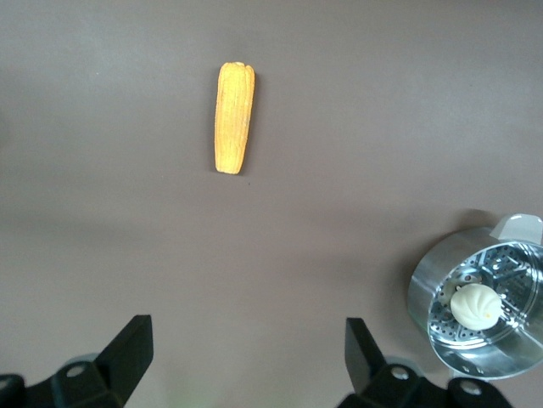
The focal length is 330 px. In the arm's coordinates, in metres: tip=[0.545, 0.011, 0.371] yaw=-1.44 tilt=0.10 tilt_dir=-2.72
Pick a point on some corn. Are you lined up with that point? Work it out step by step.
Corn: at (236, 76)
Where the gripper would land: (258, 194)
Offset right in the image: about -0.026 m
Offset up in the image: about 0.172 m
Image right, in the arm's axes = (cos(yaw), sin(yaw)) = (cos(-1.44), sin(-1.44)) = (0.130, -0.991)
Image up, in the arm's axes = (-sin(yaw), cos(yaw)) = (0.991, 0.130)
Move = offset right * image right + offset up * image up = -0.026 * (0.130, -0.991) + 0.172 * (0.991, 0.130) = (0.167, 0.048) m
New position = tip + move = (0.545, 0.011) + (0.167, 0.048) = (0.712, 0.059) m
Distance to move = sqrt(0.167^2 + 0.048^2) = 0.174 m
Lined up (within 0.02 m)? 0.174 >= 0.02, so no
